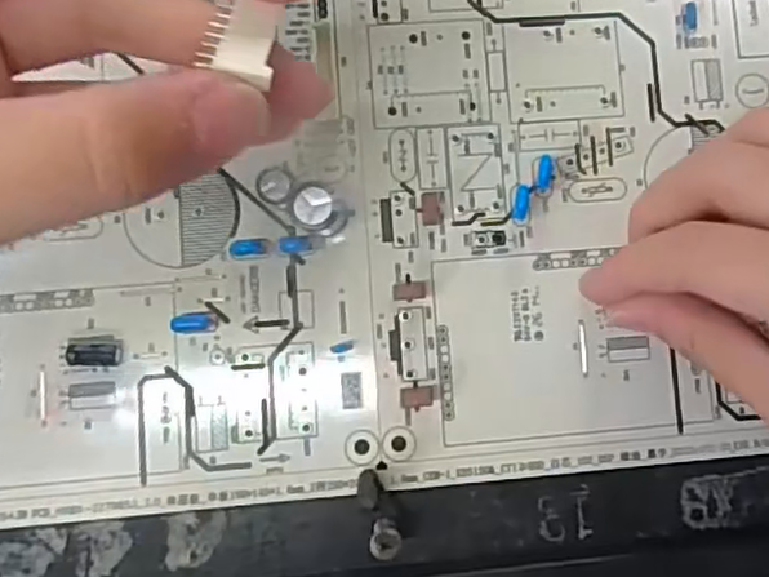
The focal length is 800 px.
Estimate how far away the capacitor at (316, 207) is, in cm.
20.9
